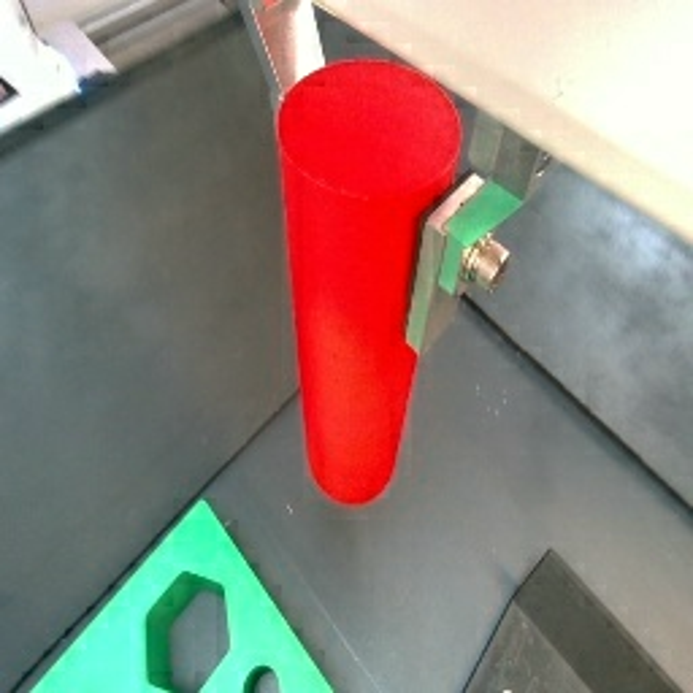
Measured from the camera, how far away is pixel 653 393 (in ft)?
1.14

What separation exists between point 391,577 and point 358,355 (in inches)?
8.29

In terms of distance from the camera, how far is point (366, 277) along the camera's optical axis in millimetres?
127

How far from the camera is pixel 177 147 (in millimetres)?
298

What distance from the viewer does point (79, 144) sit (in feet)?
0.87

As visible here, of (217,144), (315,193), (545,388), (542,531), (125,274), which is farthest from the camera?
(545,388)

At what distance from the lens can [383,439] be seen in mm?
190

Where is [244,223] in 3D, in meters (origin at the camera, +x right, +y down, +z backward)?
(-0.072, -0.074, -0.329)

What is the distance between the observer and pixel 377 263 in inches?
4.87

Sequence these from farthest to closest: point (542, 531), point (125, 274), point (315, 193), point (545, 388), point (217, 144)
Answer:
point (545, 388) → point (542, 531) → point (217, 144) → point (125, 274) → point (315, 193)

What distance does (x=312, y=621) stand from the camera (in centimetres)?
30.1

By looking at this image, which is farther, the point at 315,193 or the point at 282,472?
the point at 282,472

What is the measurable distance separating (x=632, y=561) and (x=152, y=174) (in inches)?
16.43

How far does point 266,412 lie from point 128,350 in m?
0.11

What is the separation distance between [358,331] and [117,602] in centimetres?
21.6

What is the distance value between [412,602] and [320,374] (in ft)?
0.67

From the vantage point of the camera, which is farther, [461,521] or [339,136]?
[461,521]

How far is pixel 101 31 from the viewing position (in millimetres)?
632

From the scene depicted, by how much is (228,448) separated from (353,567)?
119 millimetres

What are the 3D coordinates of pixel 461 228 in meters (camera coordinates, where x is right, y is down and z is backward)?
(0.031, -0.023, -0.106)

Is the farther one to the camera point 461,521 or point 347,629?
point 461,521

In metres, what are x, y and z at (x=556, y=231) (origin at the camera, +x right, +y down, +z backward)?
(0.195, -0.079, -0.377)

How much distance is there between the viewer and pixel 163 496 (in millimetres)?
312
